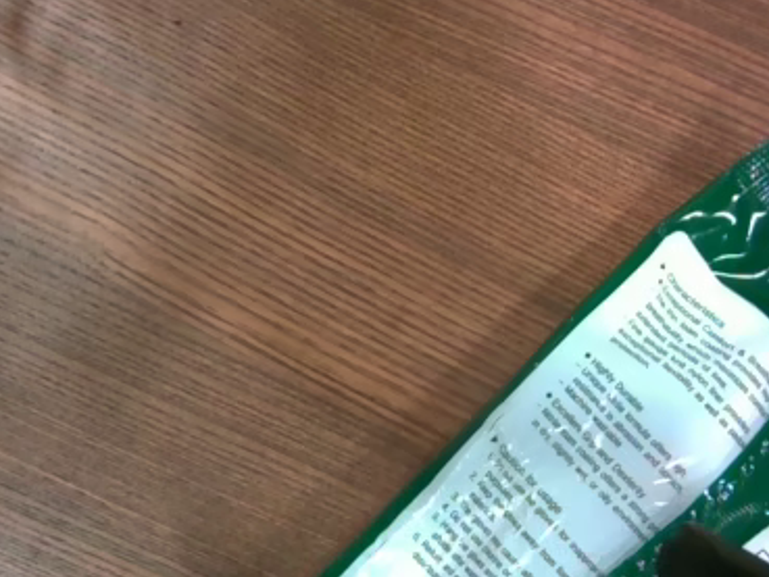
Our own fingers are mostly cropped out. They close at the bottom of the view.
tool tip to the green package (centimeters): 14
